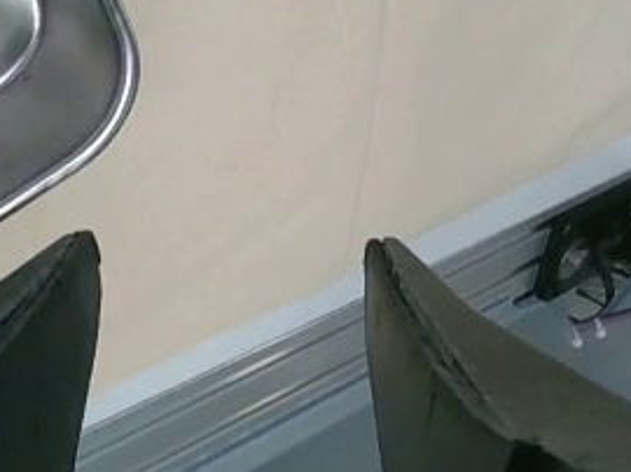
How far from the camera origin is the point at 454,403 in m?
0.085

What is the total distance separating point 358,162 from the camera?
41.4 cm

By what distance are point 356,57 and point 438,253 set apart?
164mm

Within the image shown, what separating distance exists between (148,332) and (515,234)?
0.261m

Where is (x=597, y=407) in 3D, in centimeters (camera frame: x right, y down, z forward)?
(2.5, 1.5, 8.4)

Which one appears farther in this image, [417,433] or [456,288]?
[456,288]

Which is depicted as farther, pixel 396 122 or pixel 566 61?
pixel 566 61

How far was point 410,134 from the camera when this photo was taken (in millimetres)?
429

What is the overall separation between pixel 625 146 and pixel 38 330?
0.542 meters

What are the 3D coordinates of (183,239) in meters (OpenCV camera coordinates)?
(-0.053, 0.001, 0.365)

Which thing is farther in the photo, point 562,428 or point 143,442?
point 143,442

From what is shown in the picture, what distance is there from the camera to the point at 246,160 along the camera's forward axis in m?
0.364

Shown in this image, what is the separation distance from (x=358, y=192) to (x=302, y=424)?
0.151 meters

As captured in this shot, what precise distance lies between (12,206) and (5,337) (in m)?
0.156

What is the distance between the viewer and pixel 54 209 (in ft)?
1.029

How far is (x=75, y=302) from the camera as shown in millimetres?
131

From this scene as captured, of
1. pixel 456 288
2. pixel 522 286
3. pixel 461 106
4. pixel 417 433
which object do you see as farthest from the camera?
pixel 522 286

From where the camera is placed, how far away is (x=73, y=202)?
0.317m

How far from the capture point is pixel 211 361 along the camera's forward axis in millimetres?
423

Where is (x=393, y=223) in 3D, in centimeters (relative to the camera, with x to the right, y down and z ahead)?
(3.8, -0.7, 46.0)

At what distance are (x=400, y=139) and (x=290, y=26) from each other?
0.104 m

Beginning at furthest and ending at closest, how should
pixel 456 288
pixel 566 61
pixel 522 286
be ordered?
1. pixel 522 286
2. pixel 456 288
3. pixel 566 61

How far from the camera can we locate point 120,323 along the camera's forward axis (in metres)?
0.367
